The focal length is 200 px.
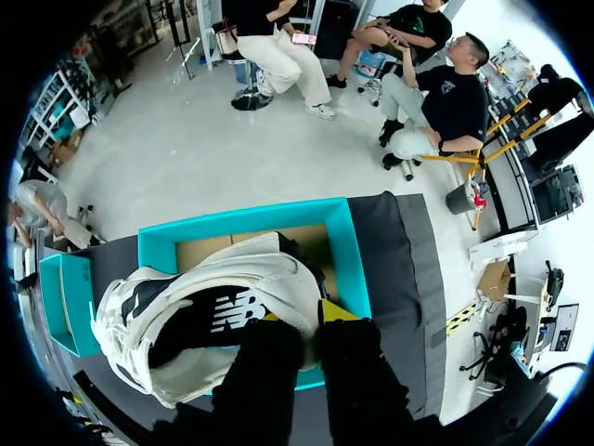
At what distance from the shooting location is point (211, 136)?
4.244ft

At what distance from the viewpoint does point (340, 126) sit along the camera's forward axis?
148.8 cm

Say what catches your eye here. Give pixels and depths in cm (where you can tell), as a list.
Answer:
- shoe (205,317)
- shoebox (343,252): 34.9 cm

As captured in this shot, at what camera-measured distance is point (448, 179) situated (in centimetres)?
158.4

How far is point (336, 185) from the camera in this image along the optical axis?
134.9cm

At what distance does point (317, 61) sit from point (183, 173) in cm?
127.7

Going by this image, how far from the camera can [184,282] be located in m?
0.099

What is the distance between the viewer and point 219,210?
1.184 m

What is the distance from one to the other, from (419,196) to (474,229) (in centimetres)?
164.1

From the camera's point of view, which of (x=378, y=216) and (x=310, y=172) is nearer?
(x=378, y=216)

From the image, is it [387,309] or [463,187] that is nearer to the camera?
[387,309]

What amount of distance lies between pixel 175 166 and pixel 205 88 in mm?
993

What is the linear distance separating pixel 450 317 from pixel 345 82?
247.9 cm

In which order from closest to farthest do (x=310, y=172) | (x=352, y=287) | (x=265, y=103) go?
1. (x=352, y=287)
2. (x=310, y=172)
3. (x=265, y=103)

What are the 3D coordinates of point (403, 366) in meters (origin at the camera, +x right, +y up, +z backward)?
(0.250, -0.376, -0.390)

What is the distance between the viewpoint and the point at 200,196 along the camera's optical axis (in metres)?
1.182

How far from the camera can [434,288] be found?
17.98 inches

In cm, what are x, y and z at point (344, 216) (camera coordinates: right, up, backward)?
(5.4, 2.1, -31.5)
